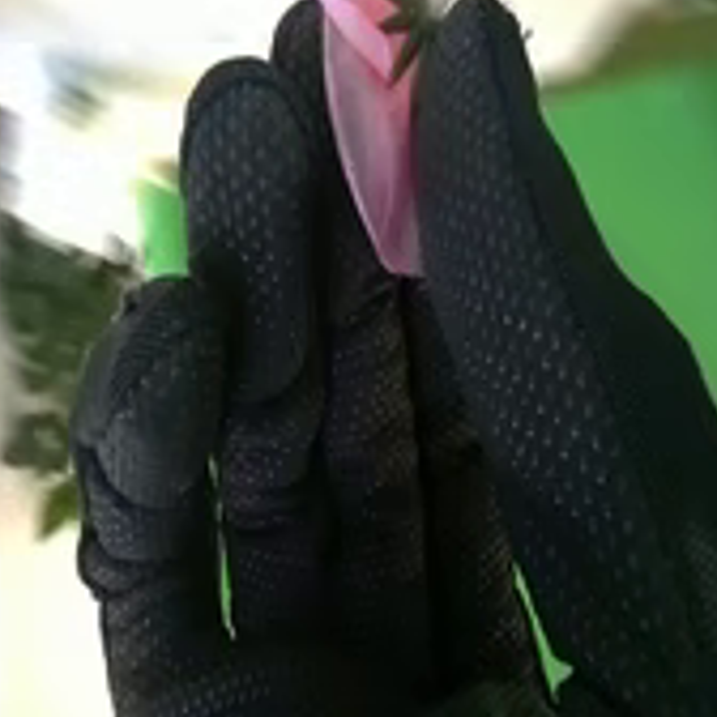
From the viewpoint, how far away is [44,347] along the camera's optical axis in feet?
8.550

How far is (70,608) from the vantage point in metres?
2.878

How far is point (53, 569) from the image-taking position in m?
2.757

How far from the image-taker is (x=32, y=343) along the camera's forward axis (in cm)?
259.2

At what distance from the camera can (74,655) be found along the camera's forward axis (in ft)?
9.537

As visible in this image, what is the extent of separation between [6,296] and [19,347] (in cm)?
16.5

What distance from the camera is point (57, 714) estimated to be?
2.776m

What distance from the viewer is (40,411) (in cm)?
265.9

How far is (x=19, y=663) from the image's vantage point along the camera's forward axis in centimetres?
252.8

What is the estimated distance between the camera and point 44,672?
8.826 ft

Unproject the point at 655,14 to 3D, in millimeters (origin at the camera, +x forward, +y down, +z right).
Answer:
(257, -101, 155)

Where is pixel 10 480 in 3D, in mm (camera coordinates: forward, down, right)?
(2519, 369, -1874)

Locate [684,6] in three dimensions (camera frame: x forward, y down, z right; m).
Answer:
(0.254, -0.102, 0.168)
